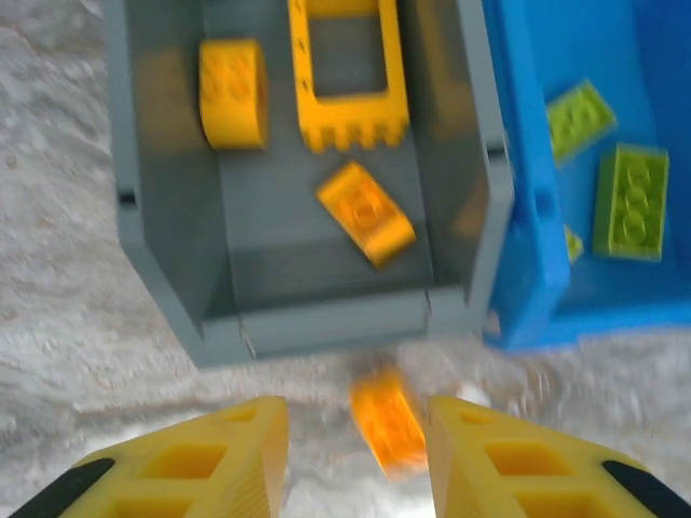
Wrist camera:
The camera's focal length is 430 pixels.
camera depth of the point at (454, 62) (centimeters) = 18
camera depth of the point at (276, 229) (centimeters) = 27
camera depth of the point at (79, 255) (centimeters) = 27
camera depth of the point at (183, 48) (centimeters) = 23
camera depth of the point at (529, 281) (centimeters) = 18
